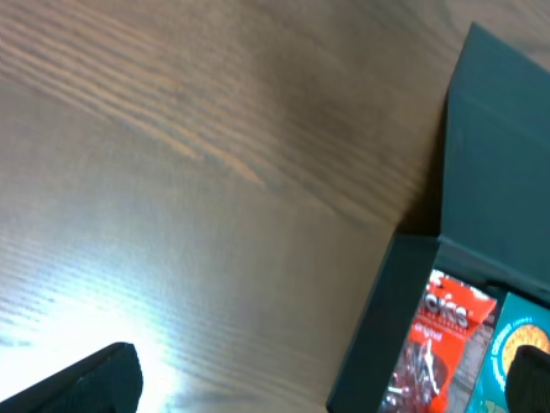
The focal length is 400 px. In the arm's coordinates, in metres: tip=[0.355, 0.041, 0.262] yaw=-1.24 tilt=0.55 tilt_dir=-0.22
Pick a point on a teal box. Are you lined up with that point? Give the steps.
Teal box: pixel (530, 325)
Going straight down, the gripper lands at: (225, 261)
Error right in the image ~ 0.286 m
Error up in the image ~ -0.063 m
Image right, in the arm's axes = (cos(yaw), sin(yaw)) = (cos(-1.24), sin(-1.24)) = (0.325, -0.946)
Image up, in the arm's axes = (-sin(yaw), cos(yaw)) = (0.946, 0.325)
Move = error right * image right + error up * image up = 0.286 * (0.325, -0.946) + (-0.063) * (0.946, 0.325) = (0.033, -0.291) m
Target = tip + move = (0.355, 0.041) + (0.033, -0.291) = (0.388, -0.250) m
Distance to move = sqrt(0.033**2 + (-0.291)**2) = 0.293 m
Lined up (within 0.02 m)? 0.293 >= 0.02, so no
